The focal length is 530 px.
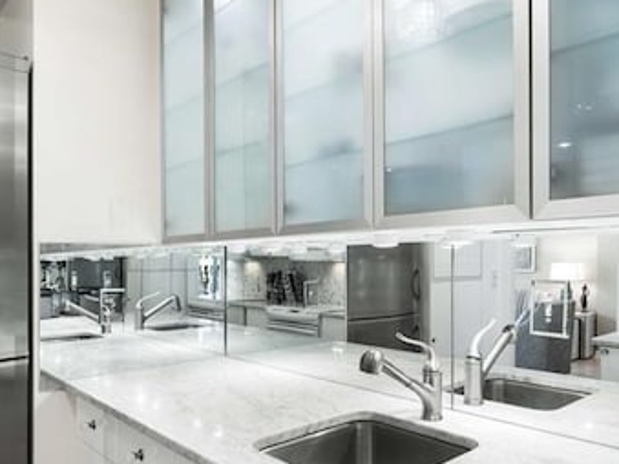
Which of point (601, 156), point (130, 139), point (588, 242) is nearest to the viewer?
point (601, 156)

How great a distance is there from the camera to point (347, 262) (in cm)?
198

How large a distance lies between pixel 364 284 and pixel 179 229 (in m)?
0.88

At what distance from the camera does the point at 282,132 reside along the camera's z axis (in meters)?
1.76

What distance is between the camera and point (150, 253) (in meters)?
2.45

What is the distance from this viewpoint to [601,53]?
1.02 meters

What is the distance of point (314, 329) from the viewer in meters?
2.16

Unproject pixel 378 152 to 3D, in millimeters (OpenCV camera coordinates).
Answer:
(193, -213, 1428)

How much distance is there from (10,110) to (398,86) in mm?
1492

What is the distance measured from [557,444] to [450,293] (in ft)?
2.02

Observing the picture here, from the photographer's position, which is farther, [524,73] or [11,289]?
[11,289]

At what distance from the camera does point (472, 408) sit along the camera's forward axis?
1.45m

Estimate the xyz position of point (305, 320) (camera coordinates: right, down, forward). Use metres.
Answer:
(-0.01, 0.37, 2.18)

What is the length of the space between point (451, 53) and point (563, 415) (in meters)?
0.96

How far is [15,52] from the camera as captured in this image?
238 centimetres

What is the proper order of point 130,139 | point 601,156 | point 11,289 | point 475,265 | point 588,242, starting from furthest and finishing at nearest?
point 130,139
point 11,289
point 475,265
point 588,242
point 601,156

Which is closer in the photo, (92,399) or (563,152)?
(563,152)

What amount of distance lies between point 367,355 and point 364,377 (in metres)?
0.56

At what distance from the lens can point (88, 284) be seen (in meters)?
2.34

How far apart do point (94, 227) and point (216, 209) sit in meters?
0.58

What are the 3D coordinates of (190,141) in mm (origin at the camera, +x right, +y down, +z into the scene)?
(-490, -375, 2277)

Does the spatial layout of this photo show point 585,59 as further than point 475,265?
No

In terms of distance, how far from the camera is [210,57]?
7.00 feet
